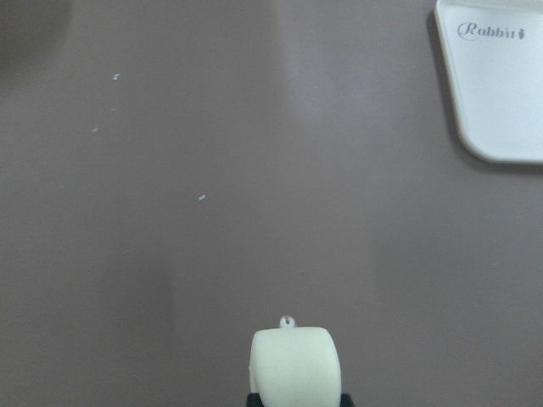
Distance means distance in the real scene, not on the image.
[request] Now find how far pixel (475,173) is from pixel (363,393).
[reply] 22.7 cm
[request] Estimate the distance between the camera and pixel (130,270).
[reply] 30.1 cm
[request] How far away from the viewer does pixel (10,221) sit?
[reply] 30.3 cm
[request] Pixel (370,303) is how far from the camera?
[reply] 31.4 cm
[request] how far away is pixel (363,393) from the camera in this shot
[reply] 28.8 cm
[request] I need to know: is pixel (325,375) nearer the camera than pixel (475,173) is? Return a boolean.
[reply] true
